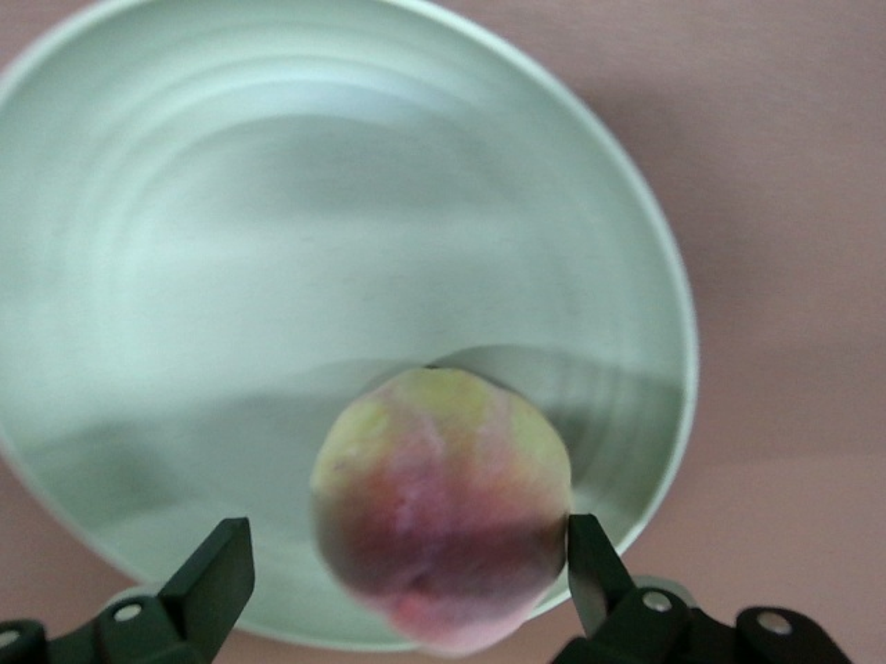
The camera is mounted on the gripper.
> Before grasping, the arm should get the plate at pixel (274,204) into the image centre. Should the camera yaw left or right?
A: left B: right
A
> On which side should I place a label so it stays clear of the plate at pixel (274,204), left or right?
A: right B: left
A
